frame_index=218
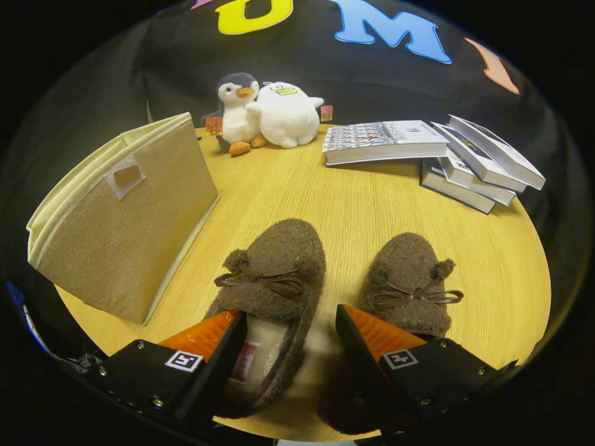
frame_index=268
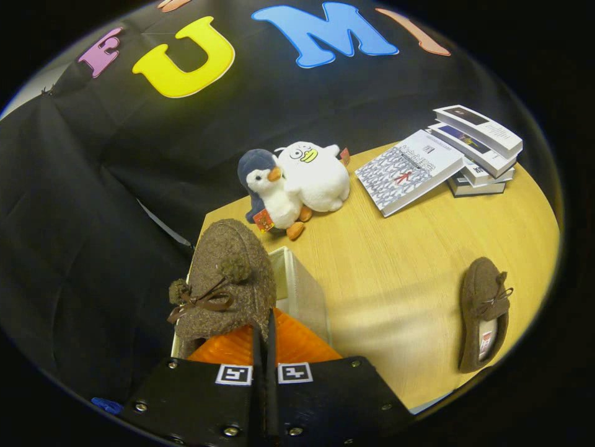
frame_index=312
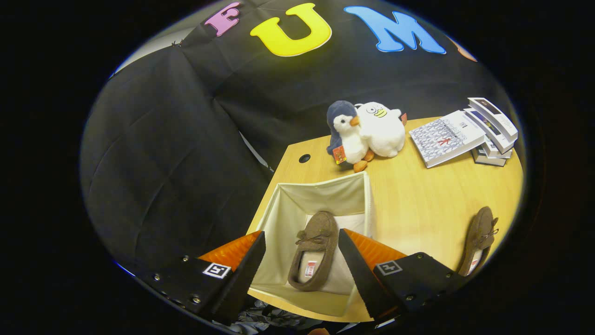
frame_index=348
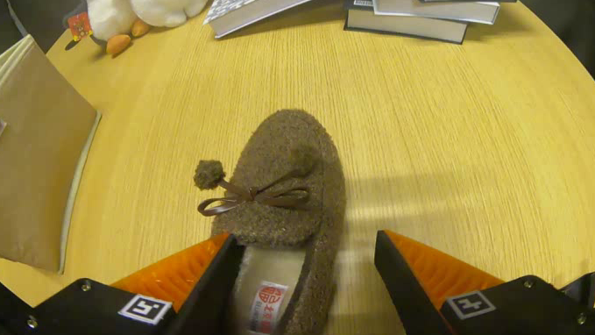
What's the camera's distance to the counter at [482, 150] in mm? 242 mm
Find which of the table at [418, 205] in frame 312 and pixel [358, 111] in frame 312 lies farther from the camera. Pixel [358, 111] in frame 312
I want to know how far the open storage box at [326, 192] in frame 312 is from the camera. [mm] 302 mm
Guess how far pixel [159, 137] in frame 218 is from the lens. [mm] 171 mm
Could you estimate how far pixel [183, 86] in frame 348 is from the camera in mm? 342 mm
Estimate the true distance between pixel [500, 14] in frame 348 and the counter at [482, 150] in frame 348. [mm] 307 mm
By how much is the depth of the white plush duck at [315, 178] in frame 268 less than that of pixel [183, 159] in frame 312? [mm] 131 mm
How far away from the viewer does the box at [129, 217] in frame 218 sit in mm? 157 mm
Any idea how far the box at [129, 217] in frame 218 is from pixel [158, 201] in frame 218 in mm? 47 mm
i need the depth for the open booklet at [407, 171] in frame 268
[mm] 403 mm
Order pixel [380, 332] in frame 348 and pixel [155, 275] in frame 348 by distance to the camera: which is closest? Pixel [155, 275] in frame 348
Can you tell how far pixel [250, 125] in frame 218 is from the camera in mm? 402 mm
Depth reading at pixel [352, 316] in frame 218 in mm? 119 mm
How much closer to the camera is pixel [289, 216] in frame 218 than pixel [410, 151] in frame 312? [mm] 103 mm
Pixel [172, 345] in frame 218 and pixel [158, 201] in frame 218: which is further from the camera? Pixel [158, 201] in frame 218
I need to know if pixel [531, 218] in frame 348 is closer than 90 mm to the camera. No
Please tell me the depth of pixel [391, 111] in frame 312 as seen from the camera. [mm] 402 mm
